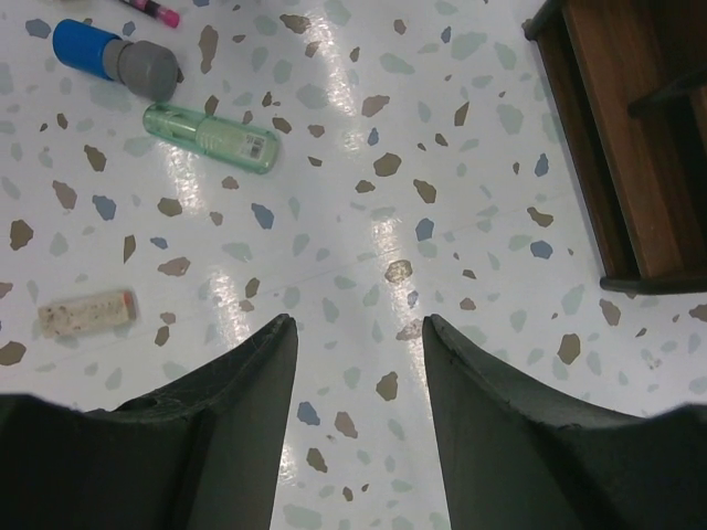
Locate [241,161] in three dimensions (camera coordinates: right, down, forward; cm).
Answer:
(-7.6, -6.9, 27.2)

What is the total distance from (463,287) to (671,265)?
0.121m

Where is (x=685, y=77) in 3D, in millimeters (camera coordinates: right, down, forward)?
(157, -94, 209)

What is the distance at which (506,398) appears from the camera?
0.254 feet

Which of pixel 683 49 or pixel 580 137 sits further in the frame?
pixel 580 137

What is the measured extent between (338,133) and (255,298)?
0.402 ft

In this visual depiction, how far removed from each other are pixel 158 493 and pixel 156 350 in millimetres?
254

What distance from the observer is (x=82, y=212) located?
0.920 feet

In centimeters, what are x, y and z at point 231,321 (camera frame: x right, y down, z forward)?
(-8.6, 3.3, 28.7)

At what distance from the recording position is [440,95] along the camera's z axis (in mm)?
290

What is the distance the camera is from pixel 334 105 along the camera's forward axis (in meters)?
0.287

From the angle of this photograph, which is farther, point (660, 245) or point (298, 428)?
point (298, 428)

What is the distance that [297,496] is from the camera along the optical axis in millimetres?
291

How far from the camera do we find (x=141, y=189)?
11.11 inches

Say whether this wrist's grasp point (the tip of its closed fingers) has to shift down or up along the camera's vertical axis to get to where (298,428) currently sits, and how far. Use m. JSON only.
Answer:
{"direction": "down", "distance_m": 0.087}

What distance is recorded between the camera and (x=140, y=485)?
0.171 feet

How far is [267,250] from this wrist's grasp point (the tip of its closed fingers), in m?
0.154

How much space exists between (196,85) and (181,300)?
14.1cm

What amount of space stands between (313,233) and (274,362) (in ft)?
0.602

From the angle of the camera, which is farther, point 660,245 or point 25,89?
point 25,89

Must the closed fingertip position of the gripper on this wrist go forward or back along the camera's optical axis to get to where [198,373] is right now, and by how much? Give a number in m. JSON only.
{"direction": "back", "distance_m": 0.057}

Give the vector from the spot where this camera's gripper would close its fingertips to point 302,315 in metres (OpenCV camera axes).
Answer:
(-0.038, 0.011, 0.139)

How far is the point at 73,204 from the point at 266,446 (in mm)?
257

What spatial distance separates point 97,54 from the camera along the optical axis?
0.831 feet

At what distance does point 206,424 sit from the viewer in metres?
0.065
